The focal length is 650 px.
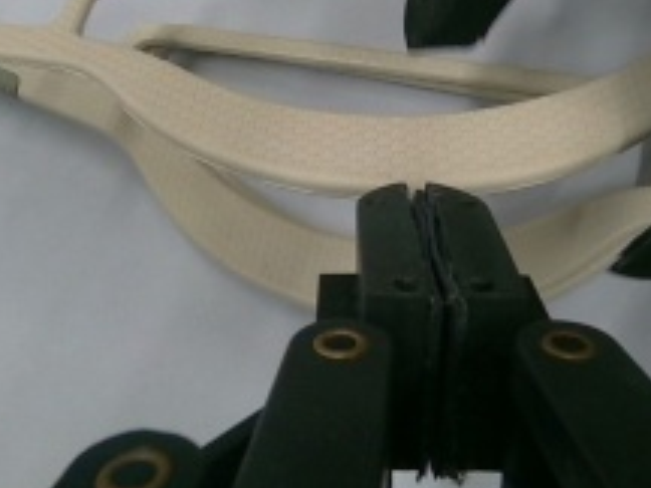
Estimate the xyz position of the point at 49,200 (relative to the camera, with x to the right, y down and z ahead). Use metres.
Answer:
(-0.077, -0.012, 0.184)

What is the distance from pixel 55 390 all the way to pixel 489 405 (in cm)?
12.9

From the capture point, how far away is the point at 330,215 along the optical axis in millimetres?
173

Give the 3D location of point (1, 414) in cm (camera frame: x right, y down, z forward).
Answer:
(-8.2, 4.3, 17.1)

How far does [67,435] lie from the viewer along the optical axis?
0.549 feet

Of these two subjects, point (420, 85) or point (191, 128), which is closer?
point (191, 128)

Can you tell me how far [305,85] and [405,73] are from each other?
28mm

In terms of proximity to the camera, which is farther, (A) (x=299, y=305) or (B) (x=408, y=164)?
(A) (x=299, y=305)

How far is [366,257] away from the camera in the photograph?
8.5 cm

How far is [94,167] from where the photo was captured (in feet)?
0.606

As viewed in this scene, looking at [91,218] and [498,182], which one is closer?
[498,182]

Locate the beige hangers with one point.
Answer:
[314, 125]

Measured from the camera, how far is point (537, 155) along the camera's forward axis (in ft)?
0.354

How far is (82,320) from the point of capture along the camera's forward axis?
17.4 centimetres

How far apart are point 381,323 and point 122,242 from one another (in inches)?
4.61

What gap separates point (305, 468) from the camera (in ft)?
0.187

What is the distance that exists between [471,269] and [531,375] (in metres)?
0.017

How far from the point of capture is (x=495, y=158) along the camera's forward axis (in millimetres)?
107
